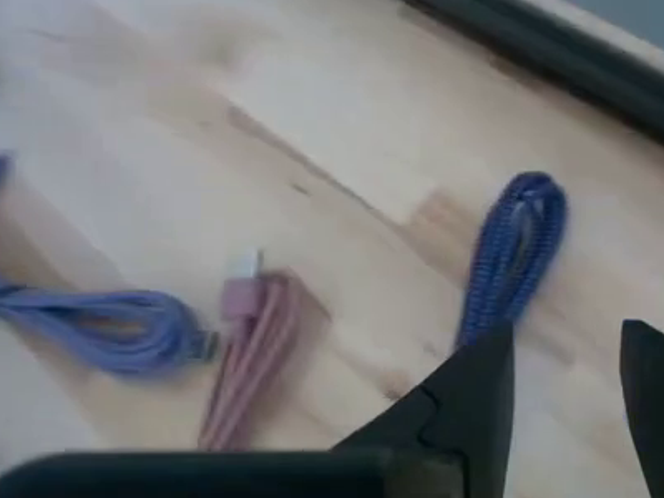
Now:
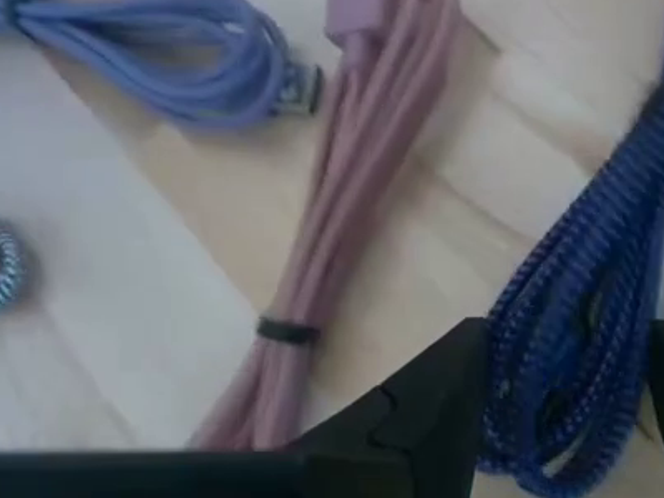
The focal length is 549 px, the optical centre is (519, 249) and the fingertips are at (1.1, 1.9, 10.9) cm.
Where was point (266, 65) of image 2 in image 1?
[180, 334]
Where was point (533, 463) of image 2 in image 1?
out of view
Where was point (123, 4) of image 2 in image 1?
[84, 299]
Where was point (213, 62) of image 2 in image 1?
[144, 335]
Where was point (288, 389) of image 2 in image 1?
out of view
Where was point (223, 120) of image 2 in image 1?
[149, 372]
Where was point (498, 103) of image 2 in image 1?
[330, 351]
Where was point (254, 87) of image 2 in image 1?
[172, 349]
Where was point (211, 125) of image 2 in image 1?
[139, 375]
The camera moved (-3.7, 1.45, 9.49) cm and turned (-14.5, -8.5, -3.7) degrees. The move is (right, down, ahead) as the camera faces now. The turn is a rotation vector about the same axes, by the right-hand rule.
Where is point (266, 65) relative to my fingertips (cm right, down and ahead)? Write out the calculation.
Same point in image 1: (180, 334)
Lens distortion: small
Corrected for the turn = (180, 334) rotated by (14.5, 8.5, 3.7) degrees = (284, 175)
Shift in y = 175 - 65 = 110 px
Pixels from centre = 175 - 249 = -74 px
Depth = (focal length × move down - pixels from centre × move ahead) / shift = (549 × 1.45 - (-74) × 9.49) / 110 = (796.05 - (-702.26)) / 110 = 1498.31 / 110 = 13.6 cm
Right of the camera = (x - centre x) × depth / focal length = (266 - 519) × 13.6 / 549 = -6.3 cm
Down from the camera = (y - centre y) × depth / focal length = (65 - 249) × 13.6 / 549 = -4.6 cm
From the fingertips = (right, down, depth) - fingertips = (-6.3, -4.6, 13.6) - (1.1, 1.9, 10.9) = (-7.4, -6.5, 2.7) cm
Between the fingers? no
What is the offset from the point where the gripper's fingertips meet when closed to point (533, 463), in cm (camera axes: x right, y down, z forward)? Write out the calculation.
Same point in image 1: out of view, so can't triangulate
Estimated depth ≈ 10.7 cm
Right of the camera = (x - centre x) × depth / focal length = (533 - 519) × 10.7 / 549 = 0.3 cm
Down from the camera = (y - centre y) × depth / focal length = (463 - 249) × 10.7 / 549 = 4.2 cm
From the fingertips = (right, down, depth) - fingertips = (0.3, 4.2, 10.7) - (1.1, 1.9, 10.9) = (-0.8, 2.3, -0.2) cm
Between the fingers? no
